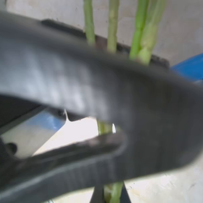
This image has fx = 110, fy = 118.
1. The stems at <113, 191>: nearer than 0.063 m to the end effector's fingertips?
yes
